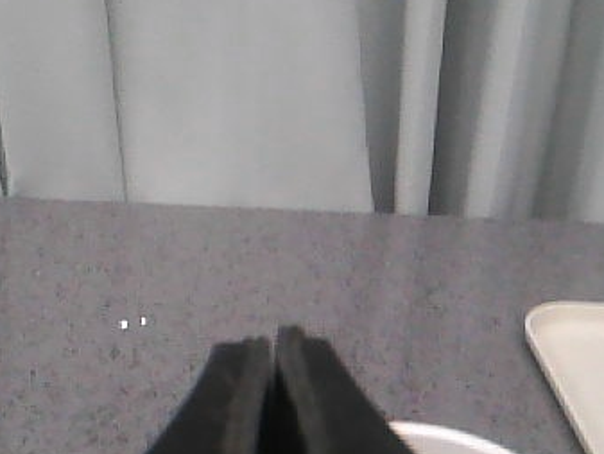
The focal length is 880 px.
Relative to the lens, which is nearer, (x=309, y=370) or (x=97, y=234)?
(x=309, y=370)

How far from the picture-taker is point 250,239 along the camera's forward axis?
2.030 feet

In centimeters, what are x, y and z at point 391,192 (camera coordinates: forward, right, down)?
(68.7, 7.0, -2.7)

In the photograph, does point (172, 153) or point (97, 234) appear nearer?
point (97, 234)

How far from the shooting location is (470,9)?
0.638 meters

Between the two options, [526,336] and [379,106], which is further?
[379,106]

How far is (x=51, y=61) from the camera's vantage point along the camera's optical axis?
1.997 ft

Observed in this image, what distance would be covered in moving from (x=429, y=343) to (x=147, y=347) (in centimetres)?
15.9

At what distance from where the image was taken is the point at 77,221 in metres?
0.629

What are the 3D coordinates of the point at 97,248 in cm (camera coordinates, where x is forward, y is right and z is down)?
(58.9, -13.8, 1.4)

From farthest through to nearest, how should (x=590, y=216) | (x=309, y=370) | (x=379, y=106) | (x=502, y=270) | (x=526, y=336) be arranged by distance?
(x=590, y=216)
(x=379, y=106)
(x=502, y=270)
(x=526, y=336)
(x=309, y=370)

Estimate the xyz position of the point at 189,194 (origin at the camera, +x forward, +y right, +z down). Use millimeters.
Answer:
(669, -87, -25)

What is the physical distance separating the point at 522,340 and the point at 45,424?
10.60 inches

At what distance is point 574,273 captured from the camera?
1.970 ft

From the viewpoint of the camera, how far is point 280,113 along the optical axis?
64.0 centimetres

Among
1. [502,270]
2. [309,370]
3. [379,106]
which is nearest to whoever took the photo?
[309,370]

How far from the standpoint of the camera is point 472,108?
0.667 metres

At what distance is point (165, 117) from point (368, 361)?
0.258m

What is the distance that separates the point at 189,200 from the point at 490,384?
29.1cm

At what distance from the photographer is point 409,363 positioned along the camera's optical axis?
486 mm

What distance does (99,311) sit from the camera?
20.36 inches

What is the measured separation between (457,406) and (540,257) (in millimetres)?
202

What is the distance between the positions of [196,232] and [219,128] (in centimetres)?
8.1
